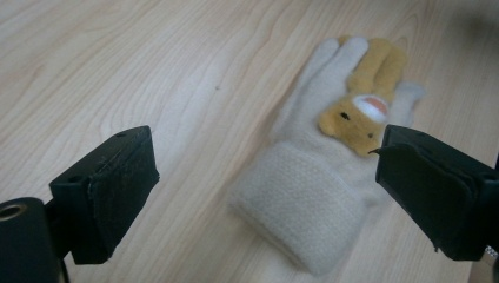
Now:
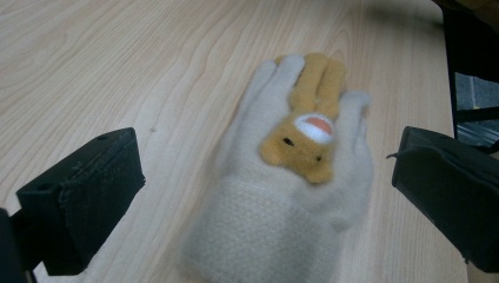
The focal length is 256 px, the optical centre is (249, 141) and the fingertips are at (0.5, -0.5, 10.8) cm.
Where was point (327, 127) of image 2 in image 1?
[383, 108]
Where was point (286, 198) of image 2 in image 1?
[330, 169]
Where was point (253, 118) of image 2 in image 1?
[312, 94]
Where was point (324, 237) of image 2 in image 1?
[355, 207]
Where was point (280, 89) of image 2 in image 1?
[340, 71]
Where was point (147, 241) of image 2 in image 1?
[205, 181]
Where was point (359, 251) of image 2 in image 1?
[378, 226]
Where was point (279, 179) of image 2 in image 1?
[328, 151]
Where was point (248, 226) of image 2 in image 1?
[296, 186]
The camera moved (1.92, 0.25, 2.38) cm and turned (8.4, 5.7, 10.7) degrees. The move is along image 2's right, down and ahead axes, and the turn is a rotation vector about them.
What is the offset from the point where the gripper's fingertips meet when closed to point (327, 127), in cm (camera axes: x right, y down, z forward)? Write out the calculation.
Same point in image 1: (383, 108)
Lens distortion: small
Without the rotation = (383, 108) rotated by (-8.4, -5.7, -10.7) degrees = (346, 126)
Shift in x = 346 − 327 = 19 px
Pixels from centre = 346 − 249 = 97 px
Depth = (focal length × move right − pixels from centre × move ahead) / shift = (256 × 1.92 − 97 × 2.38) / 19 = (491.52 − 230.86) / 19 = 260.66 / 19 = 13.7 cm
Right of the camera = (x − centre x) × depth / focal length = (327 − 249) × 13.7 / 256 = 4.2 cm
Down from the camera = (y − centre y) × depth / focal length = (127 − 141) × 13.7 / 256 = -0.7 cm
From the fingertips = (right, down, depth) − fingertips = (4.2, -0.7, 13.7) − (0.5, -0.5, 10.8) = (3.7, -0.2, 2.9) cm
Between the fingers? no
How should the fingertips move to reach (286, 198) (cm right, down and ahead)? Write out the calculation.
Same point in image 1: (330, 169)
Lens distortion: small
Without the rotation = (330, 169) rotated by (-8.4, -5.7, -10.7) degrees = (312, 193)
Shift in x = 312 − 286 = 26 px
Pixels from centre = 312 − 249 = 63 px
Depth = (focal length × move right − pixels from centre × move ahead) / shift = (256 × 1.92 − 63 × 2.38) / 26 = (491.52 − 149.94) / 26 = 341.58 / 26 = 13.1 cm
Right of the camera = (x − centre x) × depth / focal length = (286 − 249) × 13.1 / 256 = 1.9 cm
Down from the camera = (y − centre y) × depth / focal length = (198 − 141) × 13.1 / 256 = 2.9 cm
From the fingertips = (right, down, depth) − fingertips = (1.9, 2.9, 13.1) − (0.5, -0.5, 10.8) = (1.4, 3.4, 2.3) cm
Between the fingers? no
